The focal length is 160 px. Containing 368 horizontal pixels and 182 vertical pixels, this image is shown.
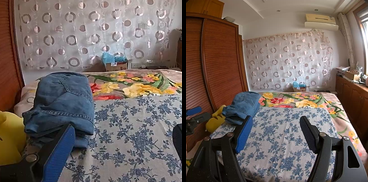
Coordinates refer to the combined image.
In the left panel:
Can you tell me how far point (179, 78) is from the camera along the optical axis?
1.290 m

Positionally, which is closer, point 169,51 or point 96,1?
point 96,1

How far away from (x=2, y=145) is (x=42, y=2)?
183.3cm

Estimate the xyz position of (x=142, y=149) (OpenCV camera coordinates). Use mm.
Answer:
(118, 141, 343)

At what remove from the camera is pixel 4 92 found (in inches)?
38.27

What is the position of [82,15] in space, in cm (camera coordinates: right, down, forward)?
(-13.8, -95.6, 184.5)

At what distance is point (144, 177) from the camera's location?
272 millimetres

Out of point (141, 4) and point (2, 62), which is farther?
point (141, 4)

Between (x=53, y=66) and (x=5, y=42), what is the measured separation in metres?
1.153

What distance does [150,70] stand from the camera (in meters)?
1.497

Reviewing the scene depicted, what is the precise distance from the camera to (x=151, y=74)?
1.416 meters

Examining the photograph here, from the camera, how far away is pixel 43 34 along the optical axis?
76.27 inches

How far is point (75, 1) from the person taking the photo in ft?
5.776

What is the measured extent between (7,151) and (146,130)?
0.506 meters

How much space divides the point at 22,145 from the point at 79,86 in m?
0.423

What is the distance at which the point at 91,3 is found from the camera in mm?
1774
